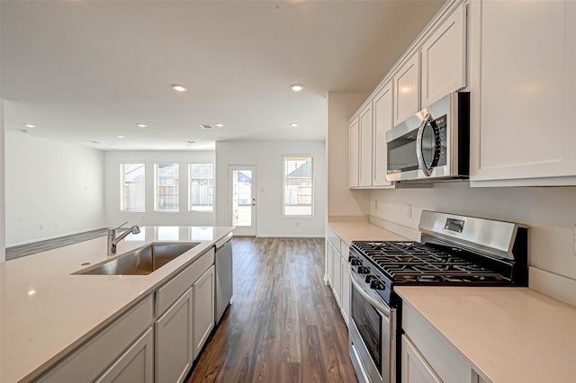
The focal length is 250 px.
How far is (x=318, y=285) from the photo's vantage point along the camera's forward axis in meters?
3.54

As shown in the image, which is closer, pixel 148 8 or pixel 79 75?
pixel 148 8

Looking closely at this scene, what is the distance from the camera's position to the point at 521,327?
2.68 ft

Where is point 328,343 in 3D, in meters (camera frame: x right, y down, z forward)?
(0.36, 1.34, 2.21)

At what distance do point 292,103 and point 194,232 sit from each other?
2.41 m

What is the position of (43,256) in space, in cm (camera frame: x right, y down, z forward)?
(-166, 44, 170)

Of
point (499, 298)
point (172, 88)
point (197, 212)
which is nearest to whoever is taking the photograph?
point (499, 298)

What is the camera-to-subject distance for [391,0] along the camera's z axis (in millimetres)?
1759

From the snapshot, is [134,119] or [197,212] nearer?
[134,119]

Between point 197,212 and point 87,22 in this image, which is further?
point 197,212

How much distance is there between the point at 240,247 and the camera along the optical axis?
5.77 m

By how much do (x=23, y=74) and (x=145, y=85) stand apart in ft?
4.09

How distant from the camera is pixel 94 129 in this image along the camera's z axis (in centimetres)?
551

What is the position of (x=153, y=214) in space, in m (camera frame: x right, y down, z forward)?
(-4.60, 0.79, 8.59)

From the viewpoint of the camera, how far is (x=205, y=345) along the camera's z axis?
2170 mm

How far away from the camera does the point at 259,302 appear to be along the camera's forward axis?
301 centimetres

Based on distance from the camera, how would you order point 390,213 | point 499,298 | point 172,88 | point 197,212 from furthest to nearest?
point 197,212
point 172,88
point 390,213
point 499,298

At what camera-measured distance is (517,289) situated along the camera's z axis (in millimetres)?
1128

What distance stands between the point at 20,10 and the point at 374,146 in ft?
9.90

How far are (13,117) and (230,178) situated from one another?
14.1ft

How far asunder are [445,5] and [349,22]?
91 centimetres

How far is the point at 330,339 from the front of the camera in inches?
89.4

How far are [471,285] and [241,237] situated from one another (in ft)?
20.3
